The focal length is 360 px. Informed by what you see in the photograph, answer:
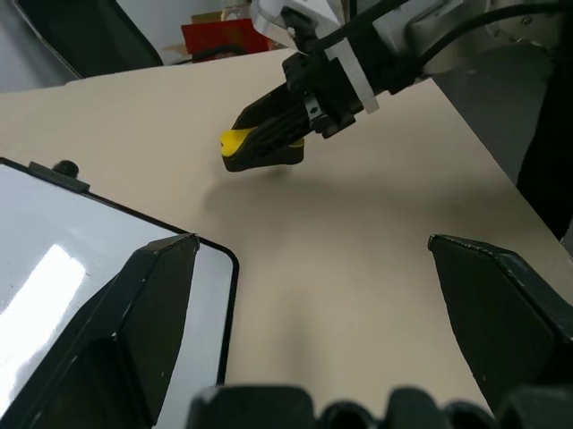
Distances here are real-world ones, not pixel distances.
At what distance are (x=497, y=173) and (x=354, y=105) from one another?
14.6 centimetres

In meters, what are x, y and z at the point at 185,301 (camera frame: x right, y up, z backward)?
(-0.026, -0.022, -0.093)

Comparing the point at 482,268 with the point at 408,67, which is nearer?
the point at 482,268

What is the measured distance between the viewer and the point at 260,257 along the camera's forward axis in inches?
9.70

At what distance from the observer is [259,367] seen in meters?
0.189

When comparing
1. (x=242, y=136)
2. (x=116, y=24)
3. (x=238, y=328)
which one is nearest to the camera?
(x=238, y=328)

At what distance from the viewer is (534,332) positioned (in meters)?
0.063

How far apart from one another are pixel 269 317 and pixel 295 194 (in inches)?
4.59

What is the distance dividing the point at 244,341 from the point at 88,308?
0.149m

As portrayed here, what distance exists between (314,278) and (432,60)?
158 millimetres

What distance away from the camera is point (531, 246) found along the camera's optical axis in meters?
0.237

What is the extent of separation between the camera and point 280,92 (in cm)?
27.3

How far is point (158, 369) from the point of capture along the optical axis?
0.071 meters

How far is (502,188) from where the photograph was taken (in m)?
0.279

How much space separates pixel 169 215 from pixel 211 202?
0.035 metres

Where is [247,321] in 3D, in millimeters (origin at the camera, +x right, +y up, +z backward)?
(-23, -62, -210)

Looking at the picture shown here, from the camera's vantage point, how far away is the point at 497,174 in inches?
11.47

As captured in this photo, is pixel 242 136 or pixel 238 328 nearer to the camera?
pixel 238 328

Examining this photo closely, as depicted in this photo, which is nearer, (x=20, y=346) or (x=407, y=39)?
(x=20, y=346)

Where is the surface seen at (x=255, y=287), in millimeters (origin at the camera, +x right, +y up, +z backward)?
(-20, -45, -228)

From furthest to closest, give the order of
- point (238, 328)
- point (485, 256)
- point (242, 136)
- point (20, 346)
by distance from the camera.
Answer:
point (242, 136) → point (238, 328) → point (20, 346) → point (485, 256)

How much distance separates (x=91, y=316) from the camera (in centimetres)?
6.1

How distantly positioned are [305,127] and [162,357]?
199mm
